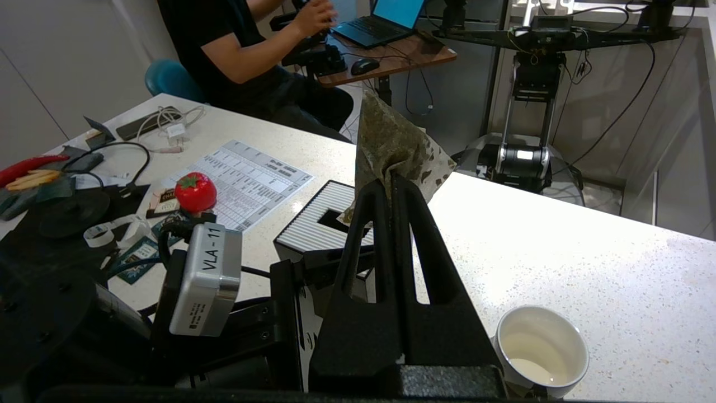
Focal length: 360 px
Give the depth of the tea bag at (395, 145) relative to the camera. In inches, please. 4.8in.
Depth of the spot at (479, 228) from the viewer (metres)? 0.626m.
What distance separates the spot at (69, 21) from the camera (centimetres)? 174.9cm.
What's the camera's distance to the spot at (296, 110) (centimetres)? 132.6cm.
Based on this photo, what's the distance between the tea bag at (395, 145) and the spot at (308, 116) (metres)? 1.281m.
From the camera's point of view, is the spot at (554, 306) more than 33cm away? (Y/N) Y.
